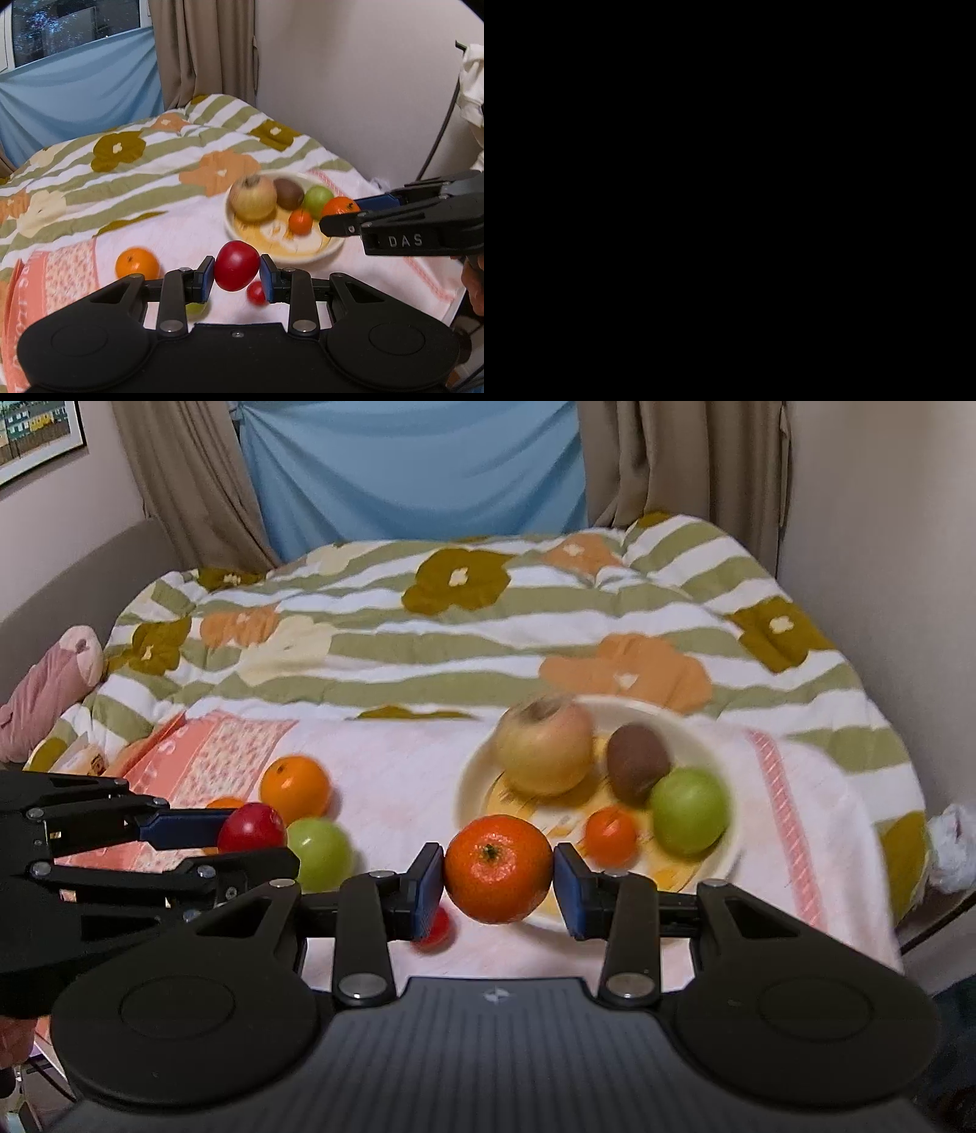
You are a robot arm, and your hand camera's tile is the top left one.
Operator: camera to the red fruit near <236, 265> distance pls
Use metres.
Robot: 0.136 metres
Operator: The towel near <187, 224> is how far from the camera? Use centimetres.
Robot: 35.4 centimetres
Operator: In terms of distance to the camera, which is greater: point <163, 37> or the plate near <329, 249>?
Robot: point <163, 37>
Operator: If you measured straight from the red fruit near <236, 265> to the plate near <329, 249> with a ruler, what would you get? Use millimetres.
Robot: 190 millimetres
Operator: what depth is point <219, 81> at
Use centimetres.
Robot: 119.7 centimetres
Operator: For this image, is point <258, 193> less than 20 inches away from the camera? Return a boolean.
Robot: true
